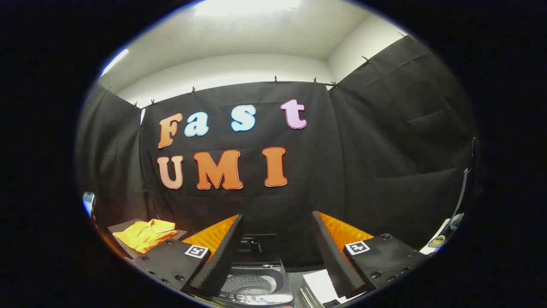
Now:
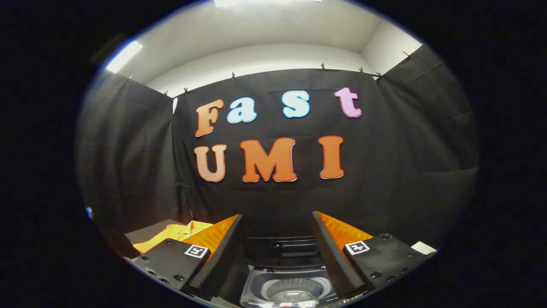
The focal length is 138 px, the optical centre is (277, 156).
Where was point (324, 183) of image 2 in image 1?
[269, 190]
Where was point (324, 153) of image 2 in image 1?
[267, 163]
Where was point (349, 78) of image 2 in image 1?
[299, 89]
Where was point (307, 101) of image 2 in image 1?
[253, 115]
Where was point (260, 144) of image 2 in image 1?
[210, 156]
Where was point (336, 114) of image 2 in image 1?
[280, 126]
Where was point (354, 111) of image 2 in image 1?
[299, 123]
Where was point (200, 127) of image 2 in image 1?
[162, 139]
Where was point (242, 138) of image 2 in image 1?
[196, 150]
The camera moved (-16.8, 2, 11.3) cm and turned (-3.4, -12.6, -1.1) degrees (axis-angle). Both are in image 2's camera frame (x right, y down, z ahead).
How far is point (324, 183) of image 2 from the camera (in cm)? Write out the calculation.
Same point in image 1: (269, 190)
Lens distortion: too large to triangulate
Estimated depth ≈ 85.3 cm
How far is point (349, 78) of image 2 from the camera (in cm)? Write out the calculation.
Same point in image 1: (299, 89)
Lens distortion: too large to triangulate
Estimated depth ≈ 87.0 cm
